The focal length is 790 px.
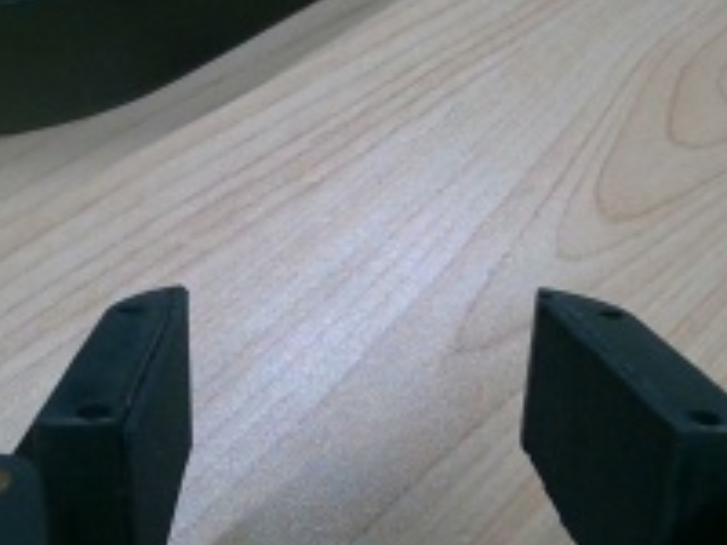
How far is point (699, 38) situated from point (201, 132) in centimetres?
12.4

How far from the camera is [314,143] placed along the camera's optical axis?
17.2cm

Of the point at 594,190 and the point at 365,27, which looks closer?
the point at 594,190

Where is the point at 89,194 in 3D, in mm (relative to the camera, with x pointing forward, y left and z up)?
(158, 56, 16)

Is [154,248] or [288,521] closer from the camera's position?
[288,521]

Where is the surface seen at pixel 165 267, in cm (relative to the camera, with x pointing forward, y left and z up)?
(14.8, 3.8, 0.1)

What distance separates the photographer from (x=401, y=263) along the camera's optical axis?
0.15m

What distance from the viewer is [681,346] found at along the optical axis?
0.15m

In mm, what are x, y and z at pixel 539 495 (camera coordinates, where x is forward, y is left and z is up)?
(127, -28, -36)

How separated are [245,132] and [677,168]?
9.2cm

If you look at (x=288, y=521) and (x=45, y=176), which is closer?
(x=288, y=521)

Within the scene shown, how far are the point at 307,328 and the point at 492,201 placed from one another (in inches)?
1.93

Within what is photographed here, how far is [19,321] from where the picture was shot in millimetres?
138

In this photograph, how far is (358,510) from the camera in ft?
0.40

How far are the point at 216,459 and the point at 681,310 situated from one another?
0.293ft

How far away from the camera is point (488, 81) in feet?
0.62

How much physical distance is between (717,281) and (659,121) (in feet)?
0.15

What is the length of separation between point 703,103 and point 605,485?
0.13m

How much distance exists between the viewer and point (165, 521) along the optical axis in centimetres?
8.2

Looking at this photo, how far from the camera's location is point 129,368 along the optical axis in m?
0.08

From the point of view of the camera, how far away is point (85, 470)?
66mm

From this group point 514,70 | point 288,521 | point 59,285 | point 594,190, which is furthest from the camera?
point 514,70

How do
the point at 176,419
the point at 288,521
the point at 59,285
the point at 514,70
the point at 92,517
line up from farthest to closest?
1. the point at 514,70
2. the point at 59,285
3. the point at 288,521
4. the point at 176,419
5. the point at 92,517
